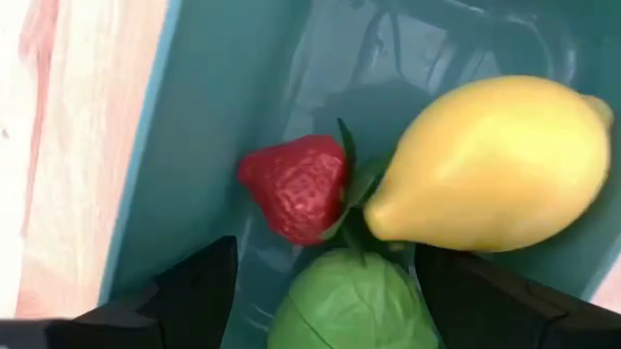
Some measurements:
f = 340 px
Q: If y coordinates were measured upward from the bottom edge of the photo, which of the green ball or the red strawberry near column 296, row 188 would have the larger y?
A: the red strawberry
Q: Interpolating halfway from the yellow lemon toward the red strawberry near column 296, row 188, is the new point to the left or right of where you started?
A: left
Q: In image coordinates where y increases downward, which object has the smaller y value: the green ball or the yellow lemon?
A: the yellow lemon
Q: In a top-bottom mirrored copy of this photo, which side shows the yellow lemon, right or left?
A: right
